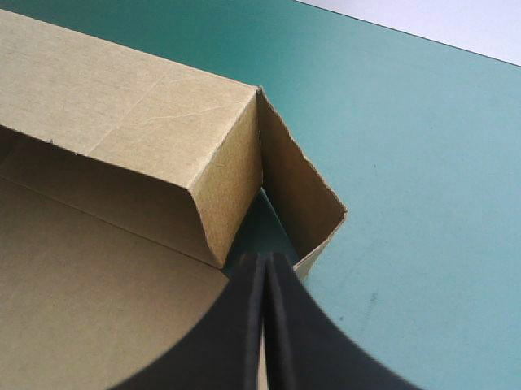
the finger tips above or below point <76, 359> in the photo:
above
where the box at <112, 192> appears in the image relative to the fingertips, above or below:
above
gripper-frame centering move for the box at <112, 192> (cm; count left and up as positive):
(+15.8, -9.6)
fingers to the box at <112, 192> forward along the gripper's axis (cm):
29.2
